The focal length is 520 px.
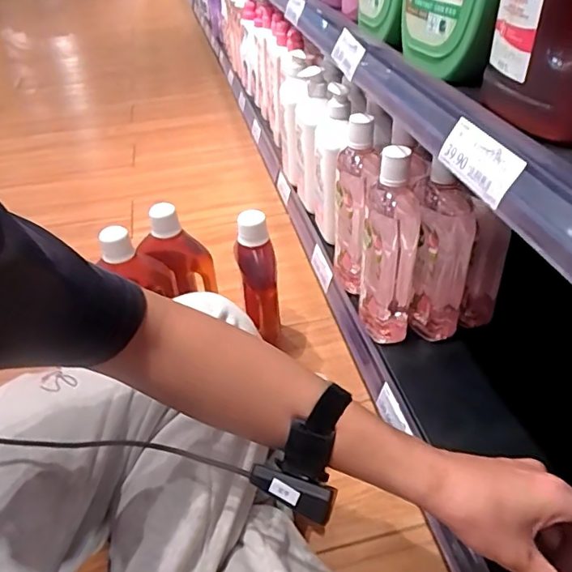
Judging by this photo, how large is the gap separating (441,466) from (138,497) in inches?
11.43

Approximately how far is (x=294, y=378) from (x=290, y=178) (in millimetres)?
757

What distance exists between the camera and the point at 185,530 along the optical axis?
495 mm

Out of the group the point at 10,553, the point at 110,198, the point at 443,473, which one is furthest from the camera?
the point at 110,198

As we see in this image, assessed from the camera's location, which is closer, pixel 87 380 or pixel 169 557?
pixel 169 557

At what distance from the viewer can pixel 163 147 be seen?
167.8cm

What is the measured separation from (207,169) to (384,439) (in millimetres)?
1233

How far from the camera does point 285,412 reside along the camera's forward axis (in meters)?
0.408

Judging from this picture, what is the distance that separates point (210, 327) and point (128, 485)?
0.697 ft

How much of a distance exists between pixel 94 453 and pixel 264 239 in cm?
37.9

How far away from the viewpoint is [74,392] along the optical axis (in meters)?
0.544

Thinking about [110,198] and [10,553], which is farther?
[110,198]

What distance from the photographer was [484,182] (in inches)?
16.42

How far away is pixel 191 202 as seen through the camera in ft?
4.480

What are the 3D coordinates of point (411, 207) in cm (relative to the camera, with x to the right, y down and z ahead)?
(15.7, -9.9, 65.6)

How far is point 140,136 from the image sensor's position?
171.1cm

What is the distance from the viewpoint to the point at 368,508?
2.178 feet

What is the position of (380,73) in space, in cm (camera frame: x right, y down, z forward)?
(11.0, -24.9, 61.1)

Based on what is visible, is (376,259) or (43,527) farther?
(376,259)

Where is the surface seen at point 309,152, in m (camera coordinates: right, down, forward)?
(0.042, -0.233, 0.912)

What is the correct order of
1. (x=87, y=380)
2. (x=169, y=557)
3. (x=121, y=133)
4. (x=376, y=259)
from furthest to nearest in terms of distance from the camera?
1. (x=121, y=133)
2. (x=376, y=259)
3. (x=87, y=380)
4. (x=169, y=557)

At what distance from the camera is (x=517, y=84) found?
0.413 metres

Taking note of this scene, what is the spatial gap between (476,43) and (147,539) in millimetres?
550
